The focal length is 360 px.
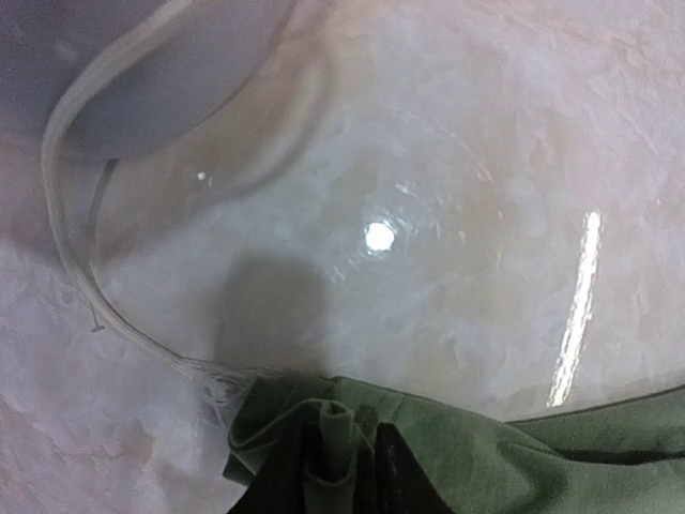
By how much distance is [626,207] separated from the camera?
0.134m

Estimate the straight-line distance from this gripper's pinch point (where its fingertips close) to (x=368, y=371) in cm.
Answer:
3.6

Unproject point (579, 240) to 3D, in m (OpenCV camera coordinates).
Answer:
(0.101, -0.005, 0.132)

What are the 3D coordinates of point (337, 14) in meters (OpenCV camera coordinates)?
(-0.001, -0.103, 0.136)

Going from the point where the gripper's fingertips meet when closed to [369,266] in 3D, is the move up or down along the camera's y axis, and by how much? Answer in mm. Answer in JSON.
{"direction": "up", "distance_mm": 48}

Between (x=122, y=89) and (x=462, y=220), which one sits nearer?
(x=122, y=89)

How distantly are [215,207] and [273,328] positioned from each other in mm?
49

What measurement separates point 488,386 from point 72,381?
0.571ft

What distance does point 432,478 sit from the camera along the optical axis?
10.7cm

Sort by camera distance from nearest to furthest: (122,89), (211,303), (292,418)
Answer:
(122,89)
(292,418)
(211,303)

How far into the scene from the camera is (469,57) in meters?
0.136

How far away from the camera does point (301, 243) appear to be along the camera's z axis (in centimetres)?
12.9

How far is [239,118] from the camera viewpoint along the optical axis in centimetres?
13.1

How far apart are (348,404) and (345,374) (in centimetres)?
1.5

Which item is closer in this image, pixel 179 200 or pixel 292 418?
pixel 292 418

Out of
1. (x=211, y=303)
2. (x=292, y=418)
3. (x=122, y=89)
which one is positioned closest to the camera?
(x=122, y=89)

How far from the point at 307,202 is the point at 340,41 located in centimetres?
7.1

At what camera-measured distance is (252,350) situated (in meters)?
0.126

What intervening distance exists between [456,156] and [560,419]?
11.7 centimetres

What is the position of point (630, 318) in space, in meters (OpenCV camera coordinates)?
(0.135, 0.031, 0.130)

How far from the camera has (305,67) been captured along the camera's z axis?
13.3cm

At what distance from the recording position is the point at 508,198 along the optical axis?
132 mm

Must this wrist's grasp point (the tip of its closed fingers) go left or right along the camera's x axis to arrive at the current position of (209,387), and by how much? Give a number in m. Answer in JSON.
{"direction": "left", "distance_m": 0.049}

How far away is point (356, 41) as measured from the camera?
0.442ft

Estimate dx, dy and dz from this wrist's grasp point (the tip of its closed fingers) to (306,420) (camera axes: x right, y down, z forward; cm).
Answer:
(-1.0, -0.2, 0.9)

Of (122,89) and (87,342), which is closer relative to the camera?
(122,89)

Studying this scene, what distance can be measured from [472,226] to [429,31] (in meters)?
0.087
